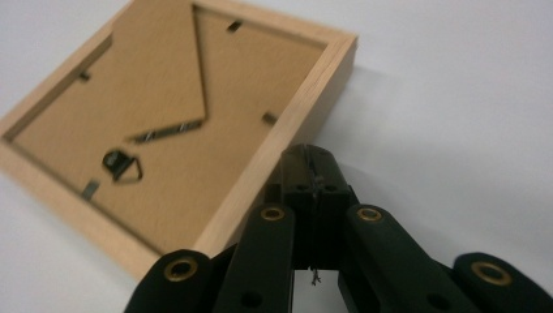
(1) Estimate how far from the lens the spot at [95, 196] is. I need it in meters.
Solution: 0.16 m
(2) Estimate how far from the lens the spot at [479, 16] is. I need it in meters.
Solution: 0.21 m
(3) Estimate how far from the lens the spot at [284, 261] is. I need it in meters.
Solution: 0.05 m
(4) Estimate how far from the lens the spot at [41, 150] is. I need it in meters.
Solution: 0.18 m
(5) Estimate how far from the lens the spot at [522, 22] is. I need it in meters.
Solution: 0.20 m
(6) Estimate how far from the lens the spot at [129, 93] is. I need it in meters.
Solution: 0.18 m
